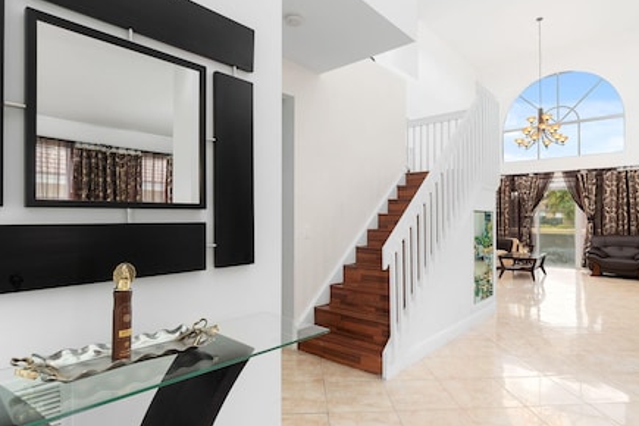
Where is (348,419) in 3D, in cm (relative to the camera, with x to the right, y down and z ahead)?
(19, 132, 260)

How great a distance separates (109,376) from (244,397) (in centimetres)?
101

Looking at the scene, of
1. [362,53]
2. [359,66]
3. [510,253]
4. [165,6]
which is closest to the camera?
[165,6]

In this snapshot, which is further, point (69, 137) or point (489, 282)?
point (489, 282)

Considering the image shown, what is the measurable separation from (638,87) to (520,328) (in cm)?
757

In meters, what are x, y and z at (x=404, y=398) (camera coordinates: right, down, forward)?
(0.61, 1.32, 2.87)

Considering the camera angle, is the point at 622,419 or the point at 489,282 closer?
the point at 622,419

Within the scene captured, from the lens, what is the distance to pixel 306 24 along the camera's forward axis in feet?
10.5

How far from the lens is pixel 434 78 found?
8696 millimetres

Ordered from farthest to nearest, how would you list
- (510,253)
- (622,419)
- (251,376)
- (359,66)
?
1. (510,253)
2. (359,66)
3. (622,419)
4. (251,376)

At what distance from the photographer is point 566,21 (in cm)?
836

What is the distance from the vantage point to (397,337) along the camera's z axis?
11.0 feet

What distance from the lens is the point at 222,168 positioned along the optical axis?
183 centimetres

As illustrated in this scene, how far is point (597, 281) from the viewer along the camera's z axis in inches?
315

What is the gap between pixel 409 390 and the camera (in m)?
3.02

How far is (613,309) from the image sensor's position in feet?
18.0

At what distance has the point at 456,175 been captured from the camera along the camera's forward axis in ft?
14.0

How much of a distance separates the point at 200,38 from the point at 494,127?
14.9 feet

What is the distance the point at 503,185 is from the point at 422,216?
7.76 m

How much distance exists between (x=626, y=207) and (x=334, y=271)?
7.81 meters

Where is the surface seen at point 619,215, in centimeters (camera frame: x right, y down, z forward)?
(665, 5, 886)

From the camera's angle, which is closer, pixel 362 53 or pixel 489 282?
pixel 362 53

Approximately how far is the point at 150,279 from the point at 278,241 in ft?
2.35
